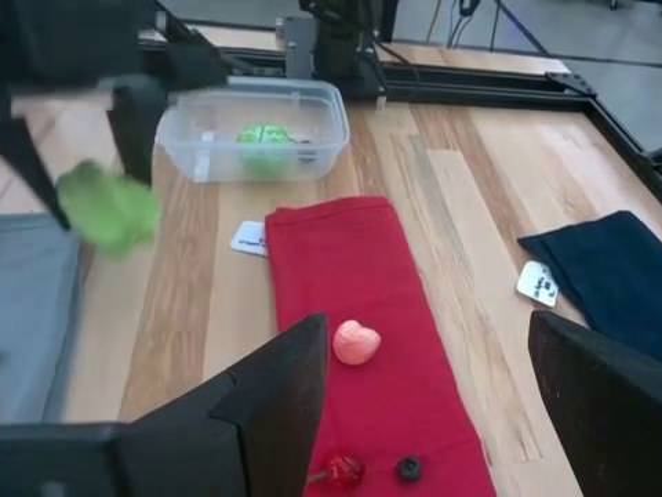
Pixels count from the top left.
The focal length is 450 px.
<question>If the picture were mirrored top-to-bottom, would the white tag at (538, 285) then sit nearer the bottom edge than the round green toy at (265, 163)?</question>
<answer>no</answer>
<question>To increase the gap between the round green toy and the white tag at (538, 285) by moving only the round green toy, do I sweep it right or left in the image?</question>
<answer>left</answer>
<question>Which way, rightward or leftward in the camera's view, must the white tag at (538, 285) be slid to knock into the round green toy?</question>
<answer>leftward</answer>
